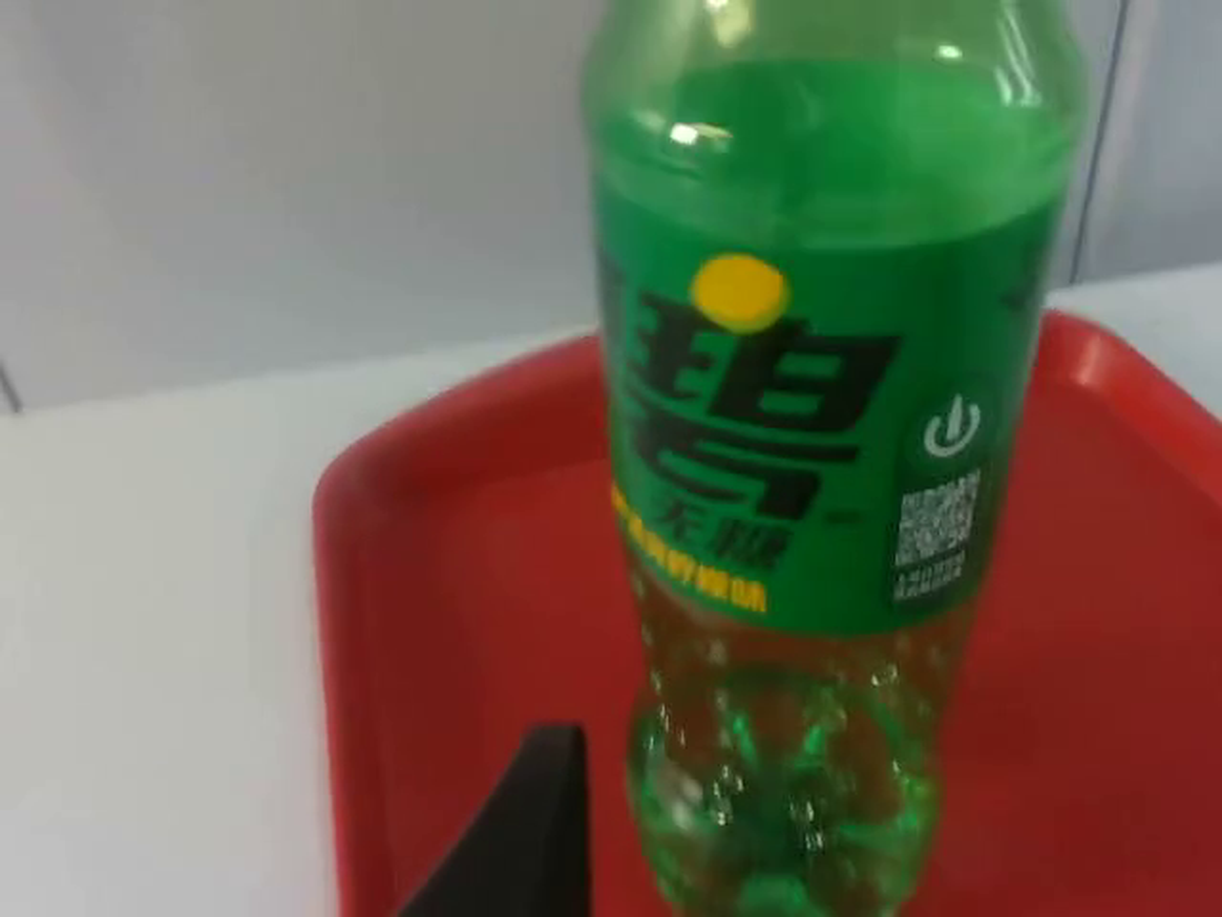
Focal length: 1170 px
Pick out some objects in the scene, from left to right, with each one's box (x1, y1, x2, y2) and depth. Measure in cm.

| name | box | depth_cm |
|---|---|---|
| red tray | [315, 315, 1222, 917] | 31.4 |
| green plastic bottle | [582, 0, 1085, 917] | 13.0 |

